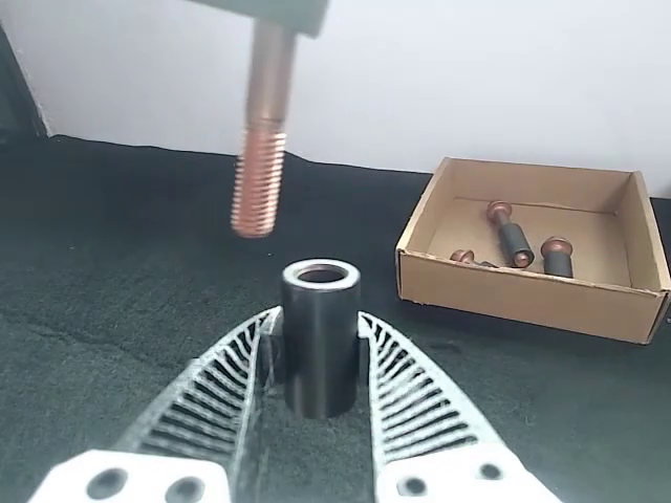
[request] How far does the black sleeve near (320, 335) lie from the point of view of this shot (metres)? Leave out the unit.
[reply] 0.116
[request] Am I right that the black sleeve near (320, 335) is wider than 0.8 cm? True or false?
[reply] true
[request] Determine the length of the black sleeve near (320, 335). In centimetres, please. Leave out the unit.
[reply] 4.1
